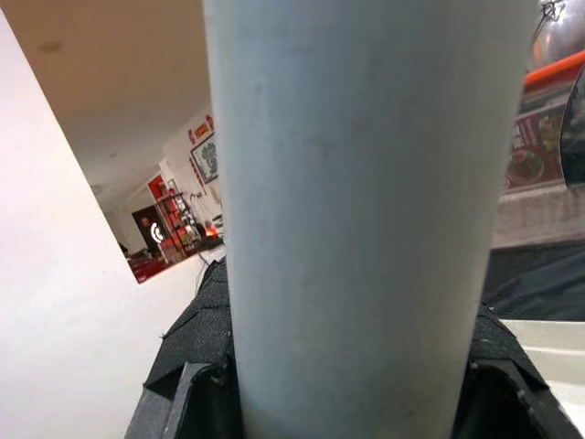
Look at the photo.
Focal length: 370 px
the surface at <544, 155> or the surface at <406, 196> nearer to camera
Going with the surface at <406, 196>.
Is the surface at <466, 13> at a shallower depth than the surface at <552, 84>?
Yep
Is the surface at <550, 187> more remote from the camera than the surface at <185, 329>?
Yep
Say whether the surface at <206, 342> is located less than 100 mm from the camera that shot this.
Yep
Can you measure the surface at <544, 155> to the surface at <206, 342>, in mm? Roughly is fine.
It comes to 1074 mm.
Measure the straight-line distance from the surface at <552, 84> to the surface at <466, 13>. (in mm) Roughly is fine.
Roughly 1039 mm.
